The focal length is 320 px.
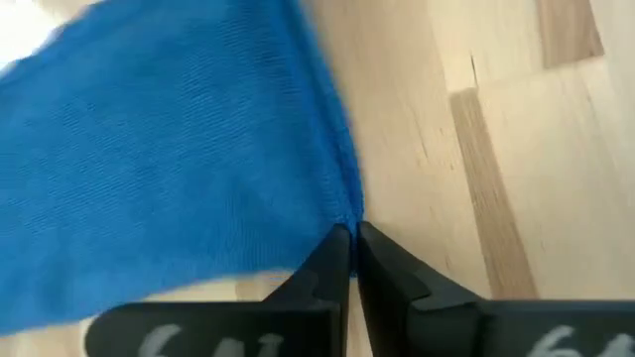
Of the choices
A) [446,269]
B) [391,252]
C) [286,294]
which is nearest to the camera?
[286,294]

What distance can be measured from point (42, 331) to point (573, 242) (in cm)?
23.5

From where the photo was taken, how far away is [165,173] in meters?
0.15

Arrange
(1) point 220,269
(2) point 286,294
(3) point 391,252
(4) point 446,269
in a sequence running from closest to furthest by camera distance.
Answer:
(2) point 286,294
(3) point 391,252
(4) point 446,269
(1) point 220,269

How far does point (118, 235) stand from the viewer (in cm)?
14.9

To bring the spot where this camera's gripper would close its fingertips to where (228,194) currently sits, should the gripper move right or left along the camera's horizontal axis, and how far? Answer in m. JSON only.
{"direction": "left", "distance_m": 0.049}

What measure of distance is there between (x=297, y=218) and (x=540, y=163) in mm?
84

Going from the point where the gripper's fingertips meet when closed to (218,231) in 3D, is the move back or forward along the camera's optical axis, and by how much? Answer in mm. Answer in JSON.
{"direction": "forward", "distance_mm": 28}

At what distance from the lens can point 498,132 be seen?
10.3cm

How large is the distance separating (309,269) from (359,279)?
0.090 feet

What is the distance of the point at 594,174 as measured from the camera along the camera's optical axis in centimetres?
9.5

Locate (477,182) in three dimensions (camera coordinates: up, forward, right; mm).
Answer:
(0, 104, 51)

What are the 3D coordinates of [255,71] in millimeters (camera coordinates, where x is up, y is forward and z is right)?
(48, 138, -28)

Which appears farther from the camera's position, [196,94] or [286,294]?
[196,94]

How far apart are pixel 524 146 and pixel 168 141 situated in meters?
0.14

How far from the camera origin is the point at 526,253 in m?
0.10

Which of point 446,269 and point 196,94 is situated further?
point 196,94

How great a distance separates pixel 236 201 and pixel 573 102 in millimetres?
124

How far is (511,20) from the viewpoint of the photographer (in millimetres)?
106

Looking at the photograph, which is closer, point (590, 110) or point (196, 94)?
point (590, 110)

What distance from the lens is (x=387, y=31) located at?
119 mm

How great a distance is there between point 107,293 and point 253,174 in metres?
0.09

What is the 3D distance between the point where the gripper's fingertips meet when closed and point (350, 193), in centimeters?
1.8

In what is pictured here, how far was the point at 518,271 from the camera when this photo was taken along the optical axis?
0.10m

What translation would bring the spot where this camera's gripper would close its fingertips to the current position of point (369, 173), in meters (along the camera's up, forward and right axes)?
(0.022, 0.007, 0.008)

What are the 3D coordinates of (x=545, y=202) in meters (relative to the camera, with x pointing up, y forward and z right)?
(-0.006, 0.098, 0.069)

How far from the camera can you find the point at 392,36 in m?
0.12
